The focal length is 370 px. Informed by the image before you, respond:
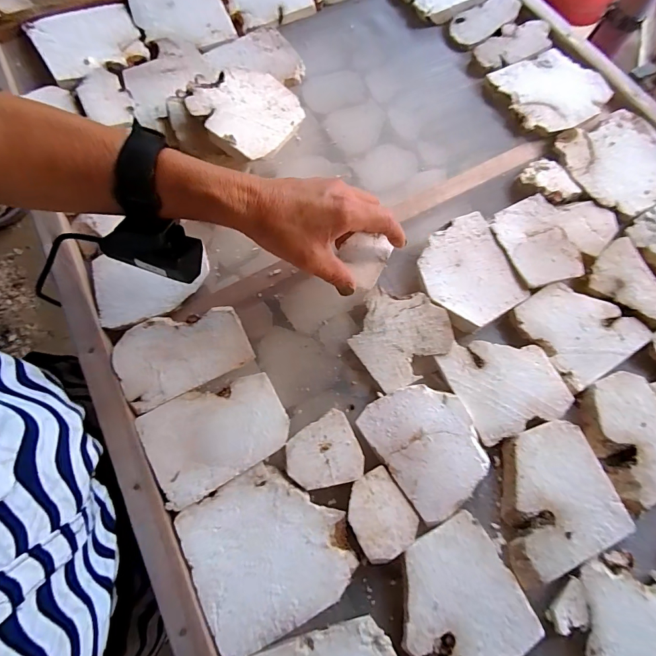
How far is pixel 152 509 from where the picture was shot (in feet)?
0.990

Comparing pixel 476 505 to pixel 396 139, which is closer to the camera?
pixel 476 505

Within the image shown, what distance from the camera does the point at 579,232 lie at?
1.249 feet

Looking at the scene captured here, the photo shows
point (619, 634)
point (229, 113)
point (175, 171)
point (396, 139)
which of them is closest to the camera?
point (175, 171)

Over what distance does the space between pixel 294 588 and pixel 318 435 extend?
4.32 inches

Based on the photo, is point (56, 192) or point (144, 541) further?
point (144, 541)

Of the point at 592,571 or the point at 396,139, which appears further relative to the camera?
the point at 396,139

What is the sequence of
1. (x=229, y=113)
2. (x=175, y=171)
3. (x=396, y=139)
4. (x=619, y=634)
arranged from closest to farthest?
(x=175, y=171) → (x=619, y=634) → (x=229, y=113) → (x=396, y=139)

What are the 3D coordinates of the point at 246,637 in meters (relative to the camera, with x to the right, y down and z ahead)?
(-0.057, 0.219, 0.280)

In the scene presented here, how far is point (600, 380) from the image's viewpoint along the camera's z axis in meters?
0.339

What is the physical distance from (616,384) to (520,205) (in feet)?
0.647

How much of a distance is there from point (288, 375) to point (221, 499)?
127 mm

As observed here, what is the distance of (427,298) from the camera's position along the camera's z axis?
0.356m

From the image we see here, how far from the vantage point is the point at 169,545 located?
0.294m

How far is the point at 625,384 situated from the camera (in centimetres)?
33.7

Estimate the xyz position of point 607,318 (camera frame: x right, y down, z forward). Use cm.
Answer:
(27.4, -1.0, 35.6)

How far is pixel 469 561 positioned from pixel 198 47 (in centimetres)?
63.6

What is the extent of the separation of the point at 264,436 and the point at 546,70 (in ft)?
1.747

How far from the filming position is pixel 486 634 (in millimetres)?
283

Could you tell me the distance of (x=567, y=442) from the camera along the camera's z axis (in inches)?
12.73

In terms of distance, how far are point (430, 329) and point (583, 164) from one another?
0.260 metres

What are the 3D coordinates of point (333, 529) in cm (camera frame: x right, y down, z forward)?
(0.5, 15.8, 30.4)

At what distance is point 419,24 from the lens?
1.600 ft
